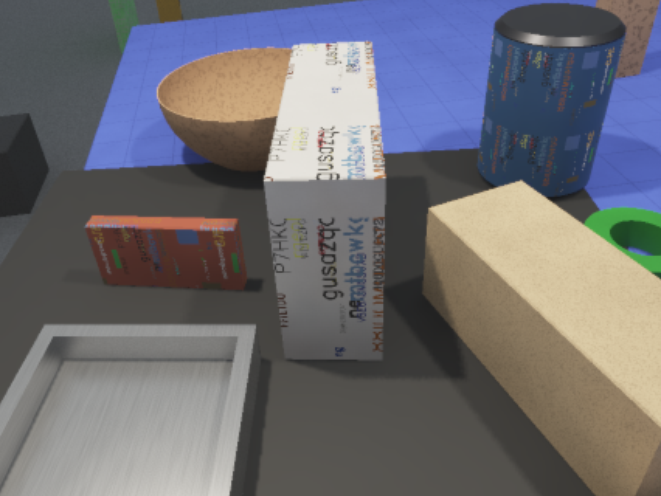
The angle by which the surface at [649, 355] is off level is 0 deg.
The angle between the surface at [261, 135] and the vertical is 12 deg.
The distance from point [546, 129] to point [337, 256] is 18.5 centimeters.
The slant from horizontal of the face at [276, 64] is 77 deg.
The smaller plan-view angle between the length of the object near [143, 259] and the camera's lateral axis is 5 deg.
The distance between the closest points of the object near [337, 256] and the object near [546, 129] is 7.7 centimeters.
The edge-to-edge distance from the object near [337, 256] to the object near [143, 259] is 2.8 centimeters.
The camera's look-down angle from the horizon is 39 deg.
